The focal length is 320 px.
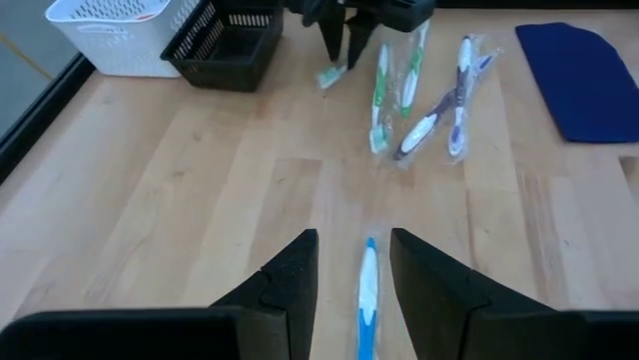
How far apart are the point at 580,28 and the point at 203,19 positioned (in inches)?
18.74

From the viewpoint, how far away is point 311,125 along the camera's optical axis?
355 millimetres

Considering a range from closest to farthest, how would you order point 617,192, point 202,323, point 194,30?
1. point 202,323
2. point 617,192
3. point 194,30

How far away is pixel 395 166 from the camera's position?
31.6 cm

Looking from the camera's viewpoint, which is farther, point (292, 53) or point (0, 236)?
point (292, 53)

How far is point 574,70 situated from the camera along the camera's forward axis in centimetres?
35.8

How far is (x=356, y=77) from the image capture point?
39.0cm

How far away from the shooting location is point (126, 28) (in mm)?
352

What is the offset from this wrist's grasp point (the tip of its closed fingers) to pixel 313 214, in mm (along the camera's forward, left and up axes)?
(188, 18, -10)

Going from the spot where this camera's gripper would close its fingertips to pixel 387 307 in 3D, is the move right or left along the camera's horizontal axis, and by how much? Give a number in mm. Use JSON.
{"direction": "right", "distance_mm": 40}

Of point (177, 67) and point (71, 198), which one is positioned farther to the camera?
point (177, 67)

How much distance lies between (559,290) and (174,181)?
354 millimetres

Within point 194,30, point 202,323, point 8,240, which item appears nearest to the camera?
point 202,323

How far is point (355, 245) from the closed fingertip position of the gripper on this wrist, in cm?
17.2

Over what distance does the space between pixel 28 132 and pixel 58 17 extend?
0.139 m

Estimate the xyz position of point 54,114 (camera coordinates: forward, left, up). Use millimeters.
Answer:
(399, 334, 86)

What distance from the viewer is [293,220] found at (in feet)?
0.968

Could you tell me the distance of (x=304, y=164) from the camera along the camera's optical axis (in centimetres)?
32.8

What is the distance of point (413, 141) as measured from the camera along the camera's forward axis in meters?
0.324

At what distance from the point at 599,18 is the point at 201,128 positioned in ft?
1.679

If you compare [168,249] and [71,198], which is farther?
[71,198]

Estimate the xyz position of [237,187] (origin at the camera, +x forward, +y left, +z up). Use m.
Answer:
(0.321, 0.084, -0.004)

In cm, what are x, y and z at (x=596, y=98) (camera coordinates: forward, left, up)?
(33.3, -28.6, 8.8)

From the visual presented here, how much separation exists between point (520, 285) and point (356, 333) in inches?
5.18

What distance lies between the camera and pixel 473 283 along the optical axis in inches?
2.68

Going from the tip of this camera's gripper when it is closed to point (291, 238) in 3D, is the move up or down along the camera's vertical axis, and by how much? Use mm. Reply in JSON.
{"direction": "down", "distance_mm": 30}

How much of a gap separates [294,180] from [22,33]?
2836 millimetres
